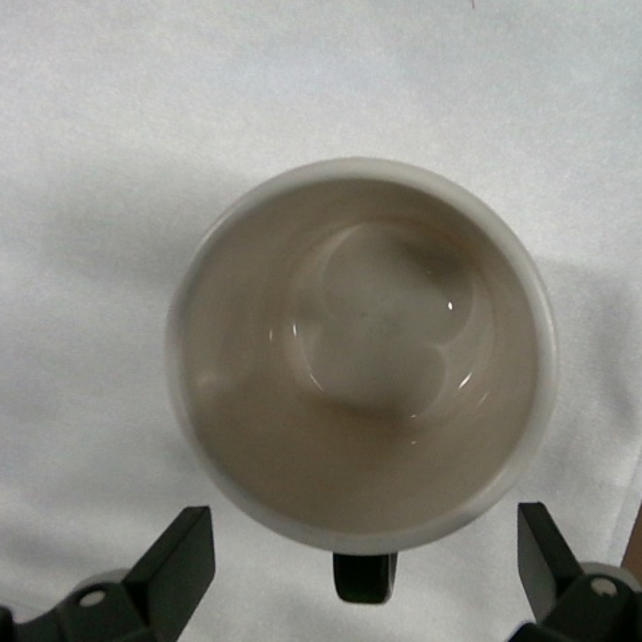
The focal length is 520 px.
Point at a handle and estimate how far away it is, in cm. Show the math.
Location: (367, 577)
Endpoints: (333, 579), (395, 579)
Span in pixels = 395 − 333 = 62 px
Real span ≈ 1.9 cm
Depth = focal length × real span ÷ span in pixels = 520 × 1.9 ÷ 62 = 15.9 cm
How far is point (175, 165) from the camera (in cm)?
20.6
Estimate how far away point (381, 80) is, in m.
0.198
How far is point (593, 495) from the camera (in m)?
0.201
